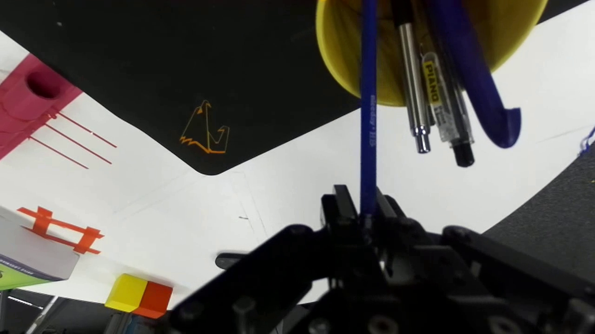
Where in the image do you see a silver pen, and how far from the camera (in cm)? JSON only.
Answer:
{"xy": [413, 79], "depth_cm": 14.4}

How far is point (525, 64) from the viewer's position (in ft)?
0.826

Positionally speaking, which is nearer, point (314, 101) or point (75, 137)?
point (314, 101)

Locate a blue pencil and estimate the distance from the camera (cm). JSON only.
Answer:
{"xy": [369, 120], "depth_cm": 15.2}

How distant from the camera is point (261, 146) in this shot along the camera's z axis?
336 mm

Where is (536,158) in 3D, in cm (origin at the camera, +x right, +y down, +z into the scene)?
(22.8, -1.0, 32.2)

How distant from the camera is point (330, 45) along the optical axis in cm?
14.7

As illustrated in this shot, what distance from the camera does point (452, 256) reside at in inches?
3.95

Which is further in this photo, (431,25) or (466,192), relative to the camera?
(466,192)

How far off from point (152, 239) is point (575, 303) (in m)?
0.517

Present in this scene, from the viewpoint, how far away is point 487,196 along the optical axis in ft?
1.219

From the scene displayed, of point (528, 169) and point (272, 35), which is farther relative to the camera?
point (528, 169)

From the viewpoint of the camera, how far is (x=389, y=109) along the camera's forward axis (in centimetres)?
29.2

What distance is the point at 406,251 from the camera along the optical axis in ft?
0.356

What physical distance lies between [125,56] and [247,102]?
0.102 meters

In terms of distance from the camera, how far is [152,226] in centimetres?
48.0

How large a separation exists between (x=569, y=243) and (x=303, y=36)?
2.160 meters

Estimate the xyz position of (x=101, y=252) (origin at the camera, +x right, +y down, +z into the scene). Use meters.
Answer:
(-0.328, 0.141, 0.563)

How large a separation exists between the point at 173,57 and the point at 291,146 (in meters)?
0.133

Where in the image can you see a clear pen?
(434, 90)
